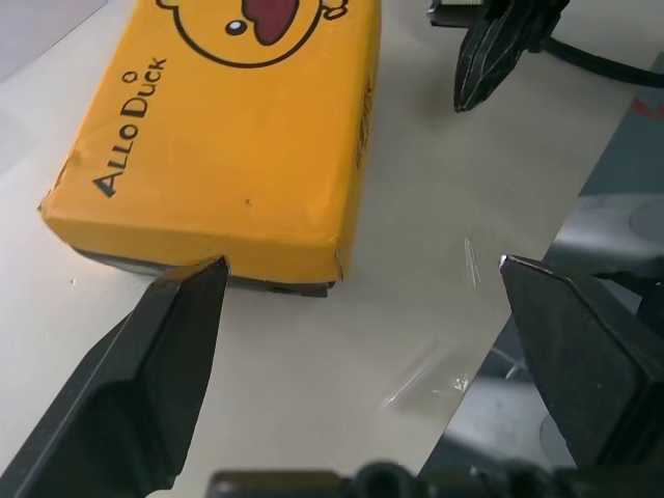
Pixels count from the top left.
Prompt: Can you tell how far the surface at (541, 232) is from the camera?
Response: 25 cm

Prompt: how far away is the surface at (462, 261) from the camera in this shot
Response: 24 cm

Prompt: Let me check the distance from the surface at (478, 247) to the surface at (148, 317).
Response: 21 cm

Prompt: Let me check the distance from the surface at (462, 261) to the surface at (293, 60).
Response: 14 cm

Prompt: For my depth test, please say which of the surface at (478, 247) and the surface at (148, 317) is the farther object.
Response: the surface at (478, 247)

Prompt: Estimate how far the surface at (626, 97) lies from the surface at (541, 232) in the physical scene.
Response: 13 cm

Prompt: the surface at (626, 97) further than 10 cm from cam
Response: yes

